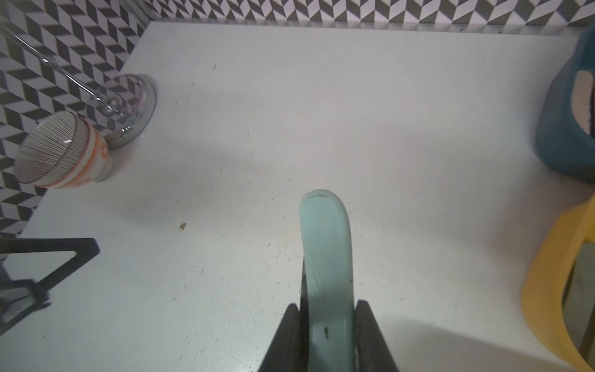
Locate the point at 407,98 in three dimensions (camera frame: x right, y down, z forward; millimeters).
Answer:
(156, -116, 306)

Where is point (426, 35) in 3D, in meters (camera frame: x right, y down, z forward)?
(0.200, -0.218, 0.333)

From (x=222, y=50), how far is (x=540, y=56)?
50.0cm

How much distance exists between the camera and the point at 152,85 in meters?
0.447

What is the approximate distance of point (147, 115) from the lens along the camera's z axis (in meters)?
0.414

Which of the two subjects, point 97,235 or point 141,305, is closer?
point 141,305

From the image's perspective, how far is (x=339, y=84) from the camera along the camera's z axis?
340mm

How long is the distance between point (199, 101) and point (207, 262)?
0.263m

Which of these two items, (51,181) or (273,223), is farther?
(51,181)

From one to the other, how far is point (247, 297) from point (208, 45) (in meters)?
0.439

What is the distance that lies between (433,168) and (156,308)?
15.44 inches

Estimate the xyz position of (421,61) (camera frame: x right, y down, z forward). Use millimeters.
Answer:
(185, -173, 320)

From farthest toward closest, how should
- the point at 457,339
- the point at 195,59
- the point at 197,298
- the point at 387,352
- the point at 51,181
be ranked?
the point at 195,59
the point at 51,181
the point at 197,298
the point at 457,339
the point at 387,352

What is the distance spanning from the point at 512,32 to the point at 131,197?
625mm

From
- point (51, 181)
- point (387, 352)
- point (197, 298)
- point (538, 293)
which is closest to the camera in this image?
point (387, 352)

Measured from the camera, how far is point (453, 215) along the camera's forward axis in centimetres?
24.5

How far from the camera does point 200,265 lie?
29.6 centimetres

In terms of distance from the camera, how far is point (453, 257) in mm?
231

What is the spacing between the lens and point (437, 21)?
33.9cm

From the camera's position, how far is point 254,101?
0.369m

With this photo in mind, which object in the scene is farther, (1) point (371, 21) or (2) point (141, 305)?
(1) point (371, 21)

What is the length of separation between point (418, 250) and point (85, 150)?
1.615 feet

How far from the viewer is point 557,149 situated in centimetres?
20.7
